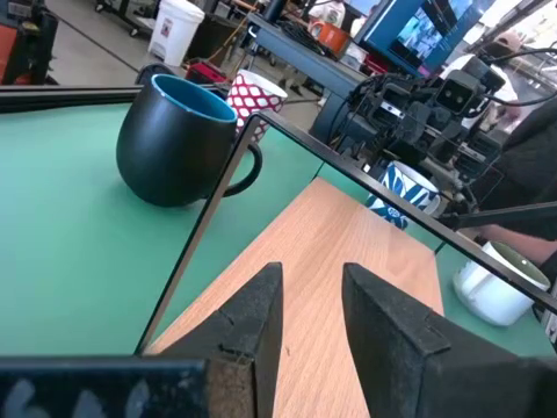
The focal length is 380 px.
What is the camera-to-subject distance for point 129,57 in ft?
11.546

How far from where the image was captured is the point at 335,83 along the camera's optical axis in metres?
1.120

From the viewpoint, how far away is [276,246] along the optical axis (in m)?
0.331

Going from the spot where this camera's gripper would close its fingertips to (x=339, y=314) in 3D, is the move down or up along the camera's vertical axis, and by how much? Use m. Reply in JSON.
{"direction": "down", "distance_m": 0.063}

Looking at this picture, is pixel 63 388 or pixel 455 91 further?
pixel 455 91

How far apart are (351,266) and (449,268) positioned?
23.01 inches

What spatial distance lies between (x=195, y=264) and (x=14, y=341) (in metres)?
0.143

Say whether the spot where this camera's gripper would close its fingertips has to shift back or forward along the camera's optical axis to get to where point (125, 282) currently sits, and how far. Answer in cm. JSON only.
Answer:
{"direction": "forward", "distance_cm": 16.1}

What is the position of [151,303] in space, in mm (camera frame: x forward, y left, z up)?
(268, 91, -68)

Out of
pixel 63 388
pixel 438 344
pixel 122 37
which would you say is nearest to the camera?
pixel 63 388

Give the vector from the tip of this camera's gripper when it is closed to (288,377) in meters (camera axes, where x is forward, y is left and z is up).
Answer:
(0.117, 0.004, -0.082)

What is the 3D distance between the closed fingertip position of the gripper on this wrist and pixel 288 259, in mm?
216

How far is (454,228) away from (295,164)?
1.054 feet

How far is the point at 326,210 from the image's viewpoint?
44.4 cm

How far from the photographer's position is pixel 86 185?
13.23 inches

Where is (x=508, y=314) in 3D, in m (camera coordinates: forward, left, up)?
(0.514, -0.319, -0.146)

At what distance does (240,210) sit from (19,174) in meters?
0.215

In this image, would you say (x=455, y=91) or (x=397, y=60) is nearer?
(x=455, y=91)

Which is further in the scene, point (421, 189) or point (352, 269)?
point (421, 189)

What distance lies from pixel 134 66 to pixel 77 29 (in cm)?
62.9

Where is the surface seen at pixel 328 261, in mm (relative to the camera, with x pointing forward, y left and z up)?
(352, -47, -49)

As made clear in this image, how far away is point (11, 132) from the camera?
34.2cm

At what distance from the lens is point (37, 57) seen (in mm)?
1784

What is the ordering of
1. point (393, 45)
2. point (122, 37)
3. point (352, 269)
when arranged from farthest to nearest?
point (122, 37) > point (393, 45) > point (352, 269)

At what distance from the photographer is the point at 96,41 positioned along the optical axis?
11.318ft

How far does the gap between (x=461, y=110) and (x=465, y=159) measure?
7.2cm

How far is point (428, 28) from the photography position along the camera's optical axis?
43.77 inches
